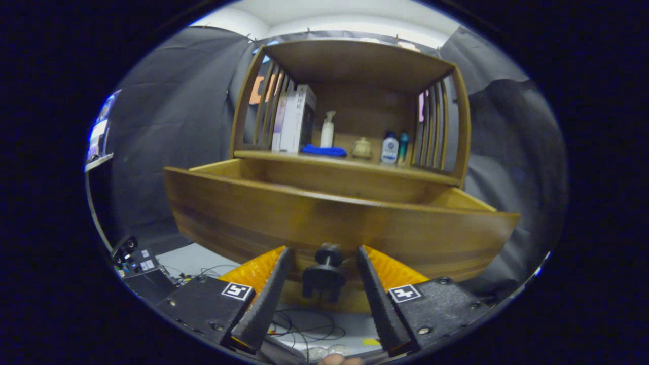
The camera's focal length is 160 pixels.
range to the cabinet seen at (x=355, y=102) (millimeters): 586
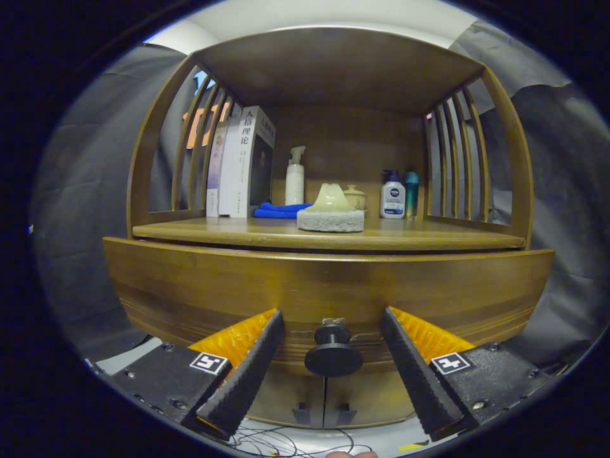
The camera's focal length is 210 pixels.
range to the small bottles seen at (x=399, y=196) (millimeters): 486
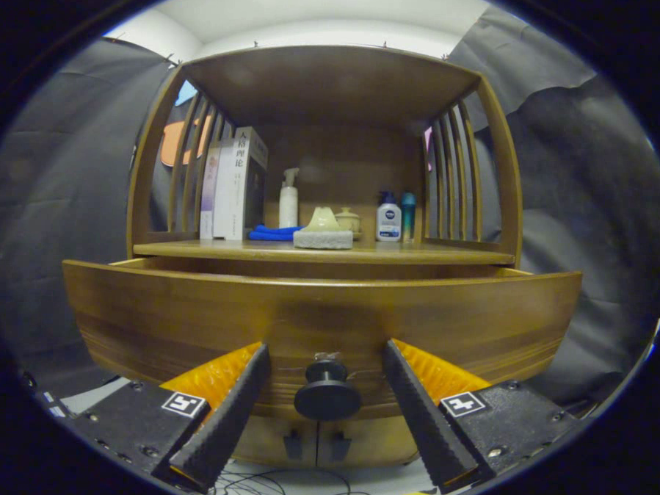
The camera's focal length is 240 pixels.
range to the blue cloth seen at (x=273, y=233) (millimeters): 444
